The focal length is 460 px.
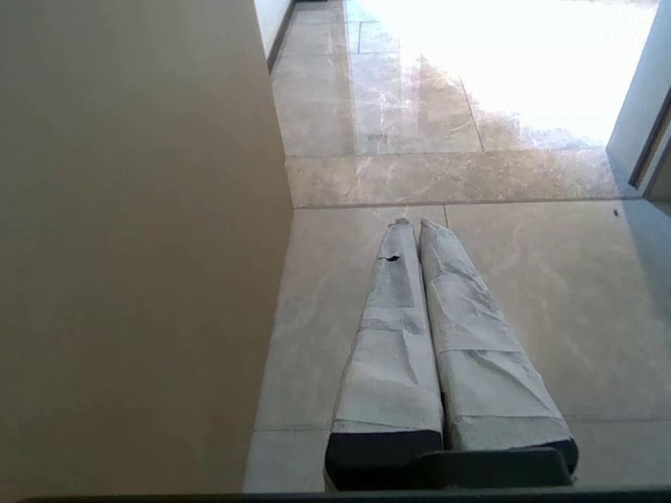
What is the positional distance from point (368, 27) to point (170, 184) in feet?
6.606

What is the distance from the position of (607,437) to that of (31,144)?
86.6cm

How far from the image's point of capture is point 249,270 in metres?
0.820

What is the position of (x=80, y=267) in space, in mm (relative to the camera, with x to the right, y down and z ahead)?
(-197, 12, 372)

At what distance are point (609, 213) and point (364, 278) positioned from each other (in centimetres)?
66.7

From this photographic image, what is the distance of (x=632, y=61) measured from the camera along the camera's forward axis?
1751 mm

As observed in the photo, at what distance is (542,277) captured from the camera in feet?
3.256

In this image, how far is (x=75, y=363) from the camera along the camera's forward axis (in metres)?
0.364

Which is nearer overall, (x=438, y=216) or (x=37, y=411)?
(x=37, y=411)

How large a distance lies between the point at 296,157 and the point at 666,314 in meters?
1.063

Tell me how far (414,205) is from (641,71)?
0.684 meters

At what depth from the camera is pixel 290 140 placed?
1.510m

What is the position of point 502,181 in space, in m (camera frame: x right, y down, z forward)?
(0.474, -0.196, 1.258)

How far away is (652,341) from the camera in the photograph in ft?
2.782

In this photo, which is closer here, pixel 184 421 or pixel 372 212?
pixel 184 421

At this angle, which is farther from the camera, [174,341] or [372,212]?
[372,212]

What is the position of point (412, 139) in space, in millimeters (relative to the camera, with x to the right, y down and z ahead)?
(250, -359, 1457)

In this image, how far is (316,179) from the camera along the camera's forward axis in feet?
4.397

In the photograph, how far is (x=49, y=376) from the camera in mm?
336

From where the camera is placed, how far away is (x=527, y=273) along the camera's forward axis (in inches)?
39.66

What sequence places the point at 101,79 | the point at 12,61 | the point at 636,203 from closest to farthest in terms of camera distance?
the point at 12,61 < the point at 101,79 < the point at 636,203

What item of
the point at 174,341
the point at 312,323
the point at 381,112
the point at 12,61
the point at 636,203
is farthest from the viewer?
the point at 381,112

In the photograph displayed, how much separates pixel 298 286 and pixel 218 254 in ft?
1.277
